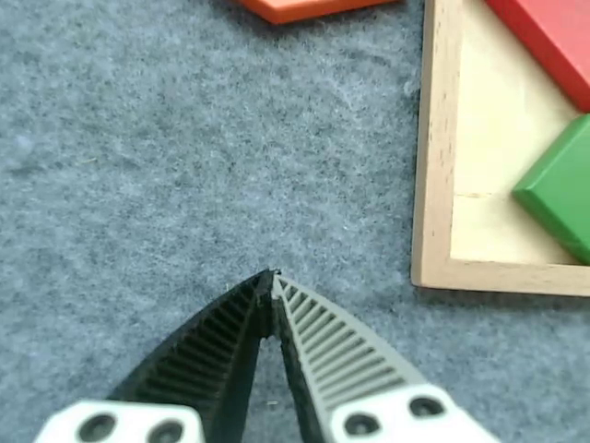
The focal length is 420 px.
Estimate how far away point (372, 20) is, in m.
0.138
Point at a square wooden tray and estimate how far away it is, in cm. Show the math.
Location: (492, 110)
Edge pixels: (500, 289), (512, 34)
Size in the image = √((512 - 500)² + (289 - 34)²) = 255 px
True size ≈ 8.5 cm
Depth = focal length × true size / size in the image = 420 × 8.5 / 255 = 14.0 cm
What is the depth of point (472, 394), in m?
0.134
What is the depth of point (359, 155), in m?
0.135
